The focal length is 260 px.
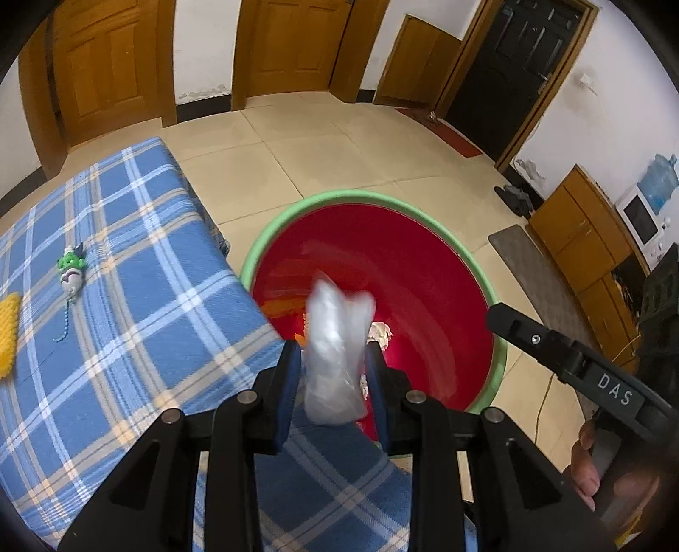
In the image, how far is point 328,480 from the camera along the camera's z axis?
11.1 centimetres

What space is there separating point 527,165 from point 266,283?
2.266 metres

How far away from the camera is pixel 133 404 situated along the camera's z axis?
0.342ft

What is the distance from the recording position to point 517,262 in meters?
1.160

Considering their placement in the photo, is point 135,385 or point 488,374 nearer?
point 135,385

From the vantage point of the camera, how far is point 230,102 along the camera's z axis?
126.1 centimetres

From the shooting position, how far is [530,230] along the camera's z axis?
1389 millimetres

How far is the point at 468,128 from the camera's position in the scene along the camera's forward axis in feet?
6.497

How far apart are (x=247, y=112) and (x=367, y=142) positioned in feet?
2.575

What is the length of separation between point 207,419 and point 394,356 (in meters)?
0.382

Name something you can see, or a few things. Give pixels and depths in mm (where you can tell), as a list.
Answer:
- red bucket (433, 297): 320 mm
- crumpled clear plastic bag (338, 340)
- bead chain (71, 271)
- counter (127, 297): 135 mm

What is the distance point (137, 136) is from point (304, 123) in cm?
105.7

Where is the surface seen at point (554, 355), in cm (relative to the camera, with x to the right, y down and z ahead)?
(11.3, 3.8, 9.6)

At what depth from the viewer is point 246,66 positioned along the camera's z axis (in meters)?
1.106

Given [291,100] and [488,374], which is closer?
[488,374]

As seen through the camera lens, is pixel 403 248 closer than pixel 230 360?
No

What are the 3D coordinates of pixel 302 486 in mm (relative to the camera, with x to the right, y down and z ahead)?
(-18, 110, 107)

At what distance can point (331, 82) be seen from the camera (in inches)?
67.72
